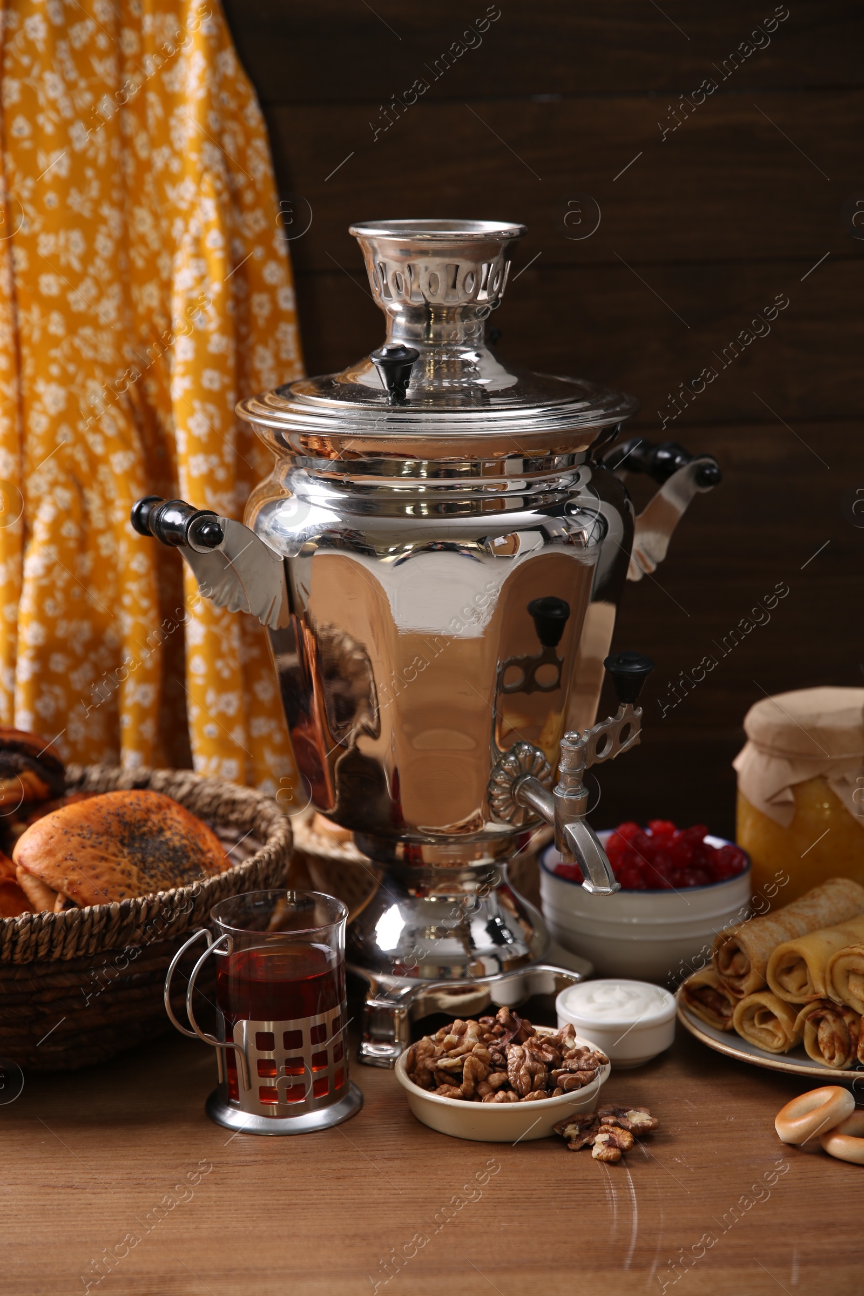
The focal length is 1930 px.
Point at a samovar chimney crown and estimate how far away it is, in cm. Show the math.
Pixel: (438, 287)
Opposite edges: (427, 221), (451, 380)
Span in pixels = sqrt((451 - 427)**2 + (380 - 221)**2) = 161 px
Physical span ~ 7.8 cm
Distance = focal length * physical span / span in pixels = 1930 * 7.8 / 161 = 93.5 cm
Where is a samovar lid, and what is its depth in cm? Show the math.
Pixel: (436, 357)
Opposite edges: (237, 407), (634, 399)
Span in pixels = sqrt((634 - 237)**2 + (407 - 399)**2) = 397 px
Physical span ~ 19.1 cm
Distance = focal length * physical span / span in pixels = 1930 * 19.1 / 397 = 92.9 cm
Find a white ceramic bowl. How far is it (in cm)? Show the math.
Pixel: (500, 1112)
Opposite edges: (414, 1115), (596, 1102)
Span in pixels = sqrt((596 - 414)**2 + (1115 - 1102)**2) = 182 px
Physical span ~ 8.3 cm
Distance = focal length * physical span / span in pixels = 1930 * 8.3 / 182 = 88.0 cm
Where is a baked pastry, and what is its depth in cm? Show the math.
Pixel: (114, 849)
Opposite edges: (15, 865), (218, 839)
Span in pixels = sqrt((218 - 15)**2 + (865 - 839)**2) = 205 px
Physical span ~ 9.9 cm
Distance = focal length * physical span / span in pixels = 1930 * 9.9 / 205 = 93.2 cm
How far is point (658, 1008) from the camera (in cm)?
94.0
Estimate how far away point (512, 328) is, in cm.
120.2
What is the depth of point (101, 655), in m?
1.202
